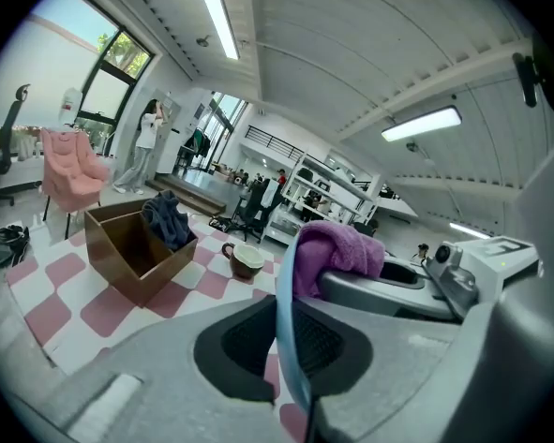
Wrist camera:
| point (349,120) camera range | 7.1 feet |
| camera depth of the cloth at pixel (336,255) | 0.3 feet |
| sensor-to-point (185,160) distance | 11.5 feet |
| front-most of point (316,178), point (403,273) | point (403,273) |
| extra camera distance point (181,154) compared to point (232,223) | 2.3 feet |
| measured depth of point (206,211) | 8.3 feet |
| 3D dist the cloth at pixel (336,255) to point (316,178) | 9.9 feet |
